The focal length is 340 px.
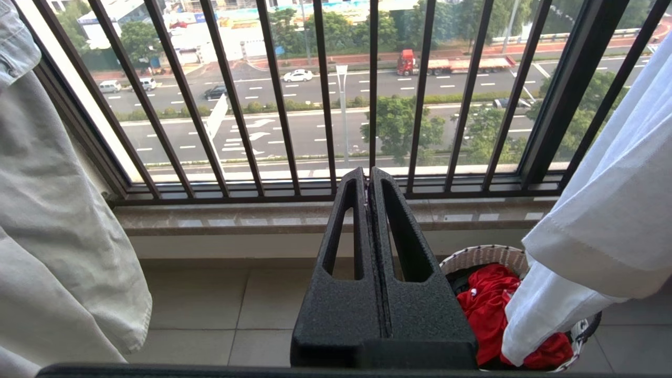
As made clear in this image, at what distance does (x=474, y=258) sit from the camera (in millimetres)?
928

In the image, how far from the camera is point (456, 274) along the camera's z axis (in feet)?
2.940

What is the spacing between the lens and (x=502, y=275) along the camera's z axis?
0.871 metres

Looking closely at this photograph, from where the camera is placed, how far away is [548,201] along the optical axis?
128.6 centimetres

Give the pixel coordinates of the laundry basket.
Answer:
[483, 256]
